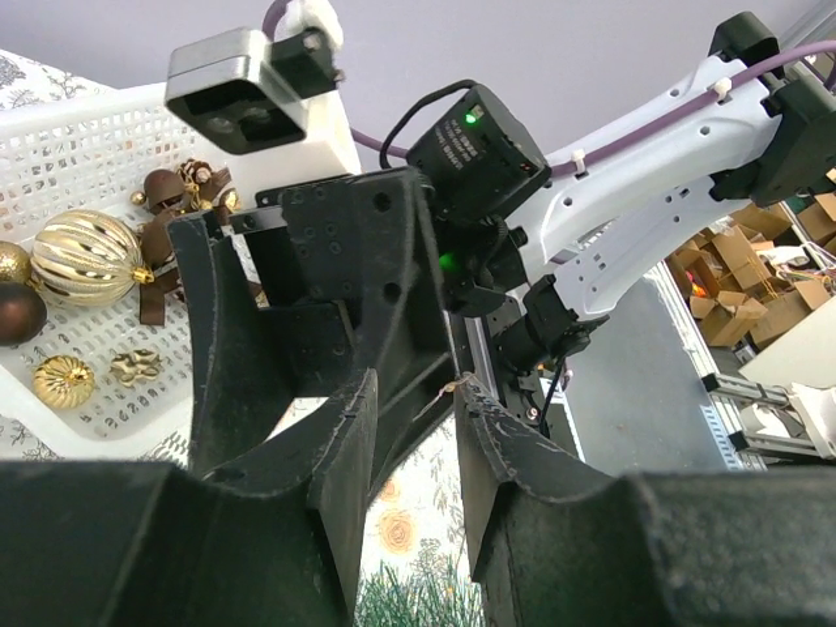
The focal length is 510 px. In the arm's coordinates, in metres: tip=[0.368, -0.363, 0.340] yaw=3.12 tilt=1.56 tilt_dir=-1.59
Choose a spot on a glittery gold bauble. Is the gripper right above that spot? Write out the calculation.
Glittery gold bauble: at (65, 382)
Going straight down, the gripper lands at: (204, 593)
Offset right in the picture ≈ -0.137 m
Offset up in the picture ≈ 0.115 m
Picture right, in the arm's axes = (cos(yaw), sin(yaw)) = (cos(3.12), sin(3.12)) = (-1.000, 0.022)
Picture up, in the arm's axes = (-sin(yaw), cos(yaw)) = (-0.022, -1.000)
Move = offset right * picture right + offset up * picture up = -0.137 * (-1.000, 0.022) + 0.115 * (-0.022, -1.000) = (0.134, -0.118) m
Target = tip + move = (0.368, -0.363) + (0.134, -0.118) = (0.502, -0.481) m
Length of the move = sqrt(0.134^2 + (-0.118)^2) = 0.179 m
Lined up (within 0.02 m)? 0.179 >= 0.02, so no
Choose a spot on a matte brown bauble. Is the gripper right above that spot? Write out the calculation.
Matte brown bauble: at (21, 306)
Going straight down, the gripper lands at: (204, 593)
Offset right in the picture ≈ -0.181 m
Offset up in the picture ≈ 0.156 m
Picture right, in the arm's axes = (cos(yaw), sin(yaw)) = (cos(3.12), sin(3.12)) = (-1.000, 0.022)
Picture up, in the arm's axes = (-sin(yaw), cos(yaw)) = (-0.022, -1.000)
Move = offset right * picture right + offset up * picture up = -0.181 * (-1.000, 0.022) + 0.156 * (-0.022, -1.000) = (0.178, -0.160) m
Target = tip + move = (0.368, -0.363) + (0.178, -0.160) = (0.546, -0.523) m
Length of the move = sqrt(0.178^2 + (-0.160)^2) = 0.239 m
Lined up (within 0.02 m)? 0.239 >= 0.02, so no
